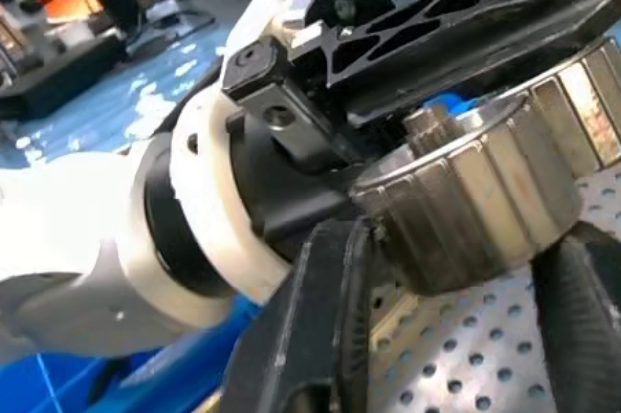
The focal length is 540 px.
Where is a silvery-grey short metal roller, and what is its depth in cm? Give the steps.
Location: (476, 196)
Endpoints: (382, 238), (551, 141)
Apparent size = √((551 - 382)² + (238 - 141)²) = 195 px
True size ≈ 3.1 cm
Distance = focal length × true size / apparent size = 540 × 3.1 / 195 = 8.6 cm
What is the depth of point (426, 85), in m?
0.099
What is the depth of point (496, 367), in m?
0.216
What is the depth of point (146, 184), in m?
0.140
